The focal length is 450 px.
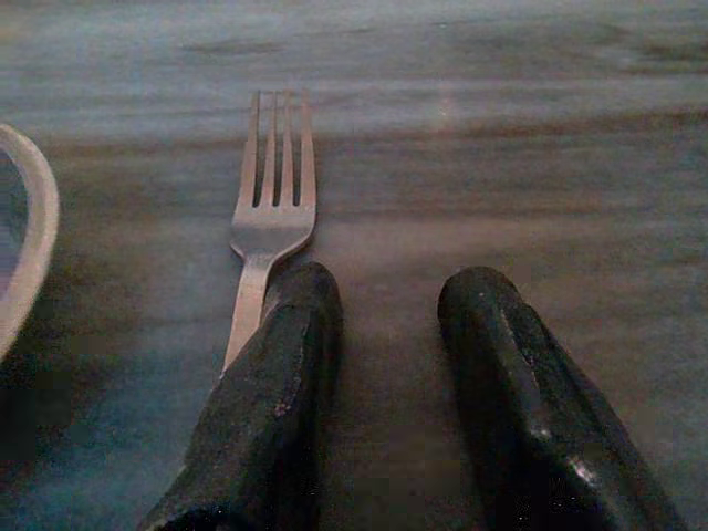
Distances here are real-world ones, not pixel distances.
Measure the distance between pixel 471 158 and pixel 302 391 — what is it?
0.11 m

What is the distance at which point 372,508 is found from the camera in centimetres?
7.9

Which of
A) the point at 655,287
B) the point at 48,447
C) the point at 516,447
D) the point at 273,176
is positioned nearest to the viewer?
the point at 516,447

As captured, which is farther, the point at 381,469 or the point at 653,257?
the point at 653,257

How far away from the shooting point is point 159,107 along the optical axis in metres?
0.17

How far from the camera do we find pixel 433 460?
0.08 m

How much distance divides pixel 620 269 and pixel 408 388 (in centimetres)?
6.5

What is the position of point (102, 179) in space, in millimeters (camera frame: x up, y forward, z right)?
(25, 142, -80)

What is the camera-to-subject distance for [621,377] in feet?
0.31

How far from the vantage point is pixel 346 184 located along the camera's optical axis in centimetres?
13.7

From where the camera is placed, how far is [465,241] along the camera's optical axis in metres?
0.12

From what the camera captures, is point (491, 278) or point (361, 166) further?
point (361, 166)

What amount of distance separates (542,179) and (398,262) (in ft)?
0.19

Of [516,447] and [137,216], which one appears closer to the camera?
[516,447]

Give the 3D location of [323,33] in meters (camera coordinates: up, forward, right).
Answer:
(0.107, 0.211, -0.015)

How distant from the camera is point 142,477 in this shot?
3.27 inches

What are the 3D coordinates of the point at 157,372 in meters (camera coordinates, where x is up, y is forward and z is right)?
(-0.024, 0.097, -0.043)

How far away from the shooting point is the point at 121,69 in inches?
7.58

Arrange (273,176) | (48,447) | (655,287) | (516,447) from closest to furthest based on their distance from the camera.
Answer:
(516,447) → (48,447) → (655,287) → (273,176)

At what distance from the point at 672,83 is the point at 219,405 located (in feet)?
0.66

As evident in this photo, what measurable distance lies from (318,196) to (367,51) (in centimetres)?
9.8

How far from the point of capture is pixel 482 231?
12.5 centimetres

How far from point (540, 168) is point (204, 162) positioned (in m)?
0.11
